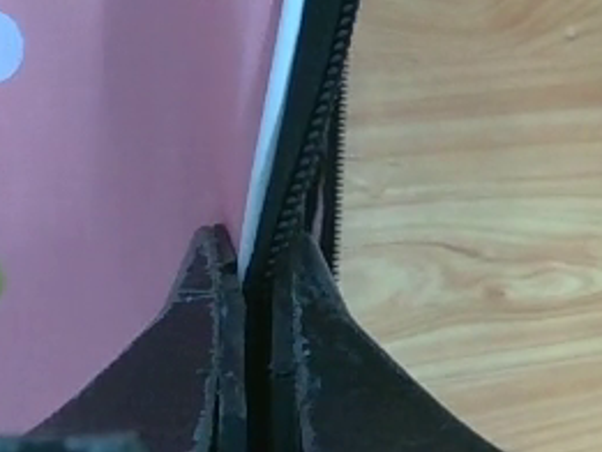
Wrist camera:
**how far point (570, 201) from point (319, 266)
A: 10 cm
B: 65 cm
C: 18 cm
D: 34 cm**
C: 18 cm

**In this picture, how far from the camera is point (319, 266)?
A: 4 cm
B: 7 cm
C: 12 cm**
C: 12 cm

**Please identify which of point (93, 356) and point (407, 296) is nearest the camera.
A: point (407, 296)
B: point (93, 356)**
B: point (93, 356)

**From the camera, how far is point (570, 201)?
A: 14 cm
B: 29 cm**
B: 29 cm

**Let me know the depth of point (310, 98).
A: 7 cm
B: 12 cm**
B: 12 cm

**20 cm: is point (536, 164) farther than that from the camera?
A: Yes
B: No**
A: Yes

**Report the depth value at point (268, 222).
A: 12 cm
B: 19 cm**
A: 12 cm

